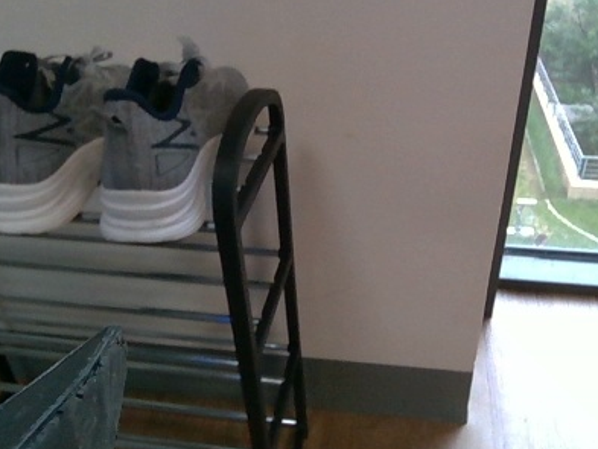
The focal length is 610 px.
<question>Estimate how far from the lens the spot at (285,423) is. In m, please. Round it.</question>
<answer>I'd say 0.91 m.</answer>
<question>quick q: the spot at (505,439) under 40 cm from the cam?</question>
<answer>nope</answer>
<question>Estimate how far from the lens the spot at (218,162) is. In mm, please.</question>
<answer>Depth: 413 mm.</answer>
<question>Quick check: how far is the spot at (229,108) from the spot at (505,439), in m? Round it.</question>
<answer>Roughly 0.67 m.</answer>
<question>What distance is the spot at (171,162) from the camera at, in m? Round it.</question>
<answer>Close to 0.43 m.</answer>
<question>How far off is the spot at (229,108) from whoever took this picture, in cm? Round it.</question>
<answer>It's 49 cm away.</answer>
